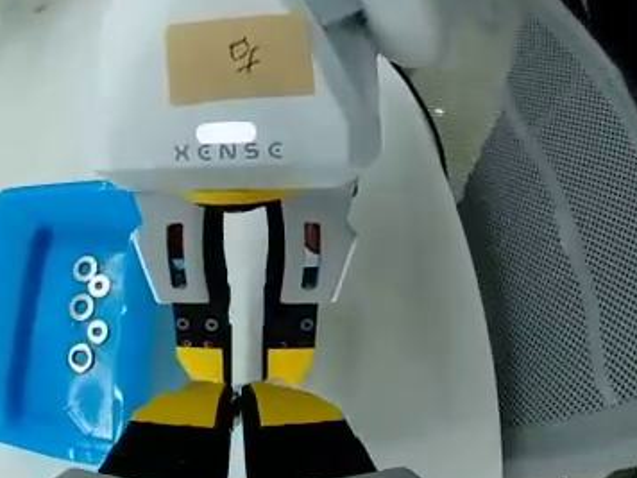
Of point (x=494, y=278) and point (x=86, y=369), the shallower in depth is point (x=86, y=369).
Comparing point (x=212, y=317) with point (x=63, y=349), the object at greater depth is point (x=63, y=349).
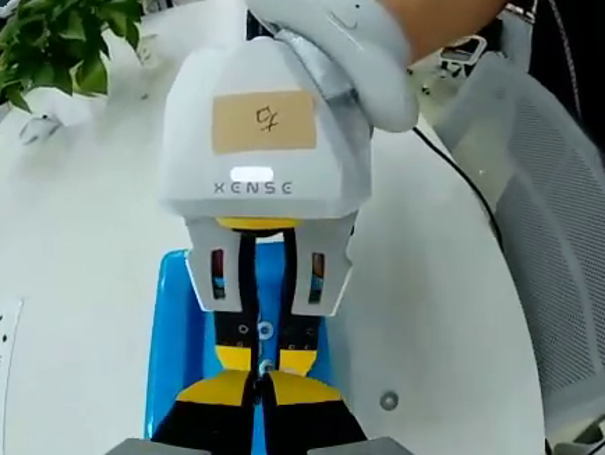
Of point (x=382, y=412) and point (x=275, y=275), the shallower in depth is point (x=382, y=412).
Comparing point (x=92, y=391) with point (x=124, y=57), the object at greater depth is point (x=124, y=57).
